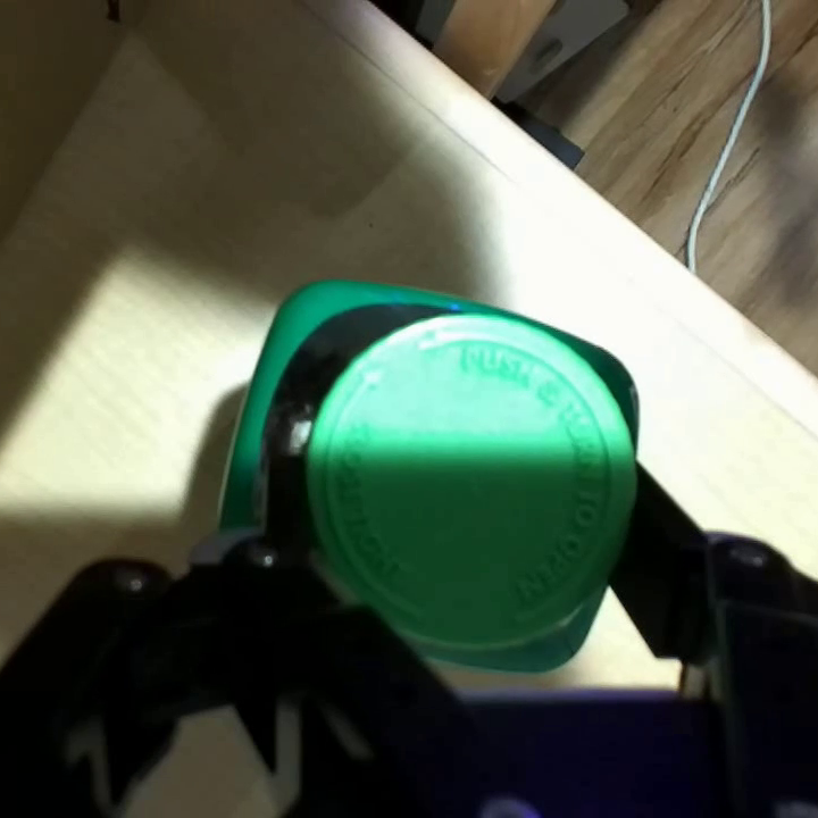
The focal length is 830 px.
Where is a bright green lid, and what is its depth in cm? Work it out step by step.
Position in the image: (474, 473)
Opposite edges: (471, 315), (471, 649)
Size in pixels = 649 - 315 = 334 px
Actual size ≈ 5.5 cm
Depth = focal length * actual size / size in pixels = 830 * 5.5 / 334 = 13.7 cm
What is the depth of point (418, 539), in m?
0.137
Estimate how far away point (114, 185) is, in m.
0.341
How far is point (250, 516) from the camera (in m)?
0.167
